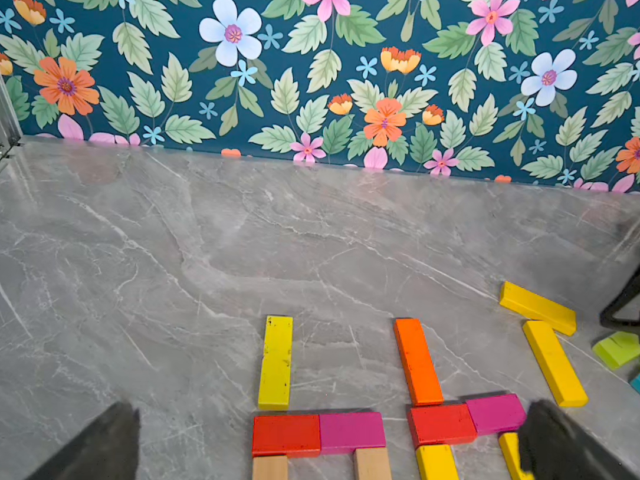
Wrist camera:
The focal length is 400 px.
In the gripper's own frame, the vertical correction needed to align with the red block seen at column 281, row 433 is 0.247 m down.
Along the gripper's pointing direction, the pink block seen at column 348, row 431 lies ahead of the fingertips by 0.172 m.
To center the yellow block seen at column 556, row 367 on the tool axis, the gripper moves 0.246 m right and 0.275 m down.
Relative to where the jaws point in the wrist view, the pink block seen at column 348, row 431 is 0.258 m down.
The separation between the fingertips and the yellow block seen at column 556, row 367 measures 0.447 m.
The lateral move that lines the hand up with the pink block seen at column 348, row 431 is 0.008 m right.
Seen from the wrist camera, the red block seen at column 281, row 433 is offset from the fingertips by 0.051 m left.
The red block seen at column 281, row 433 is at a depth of 0.352 m.
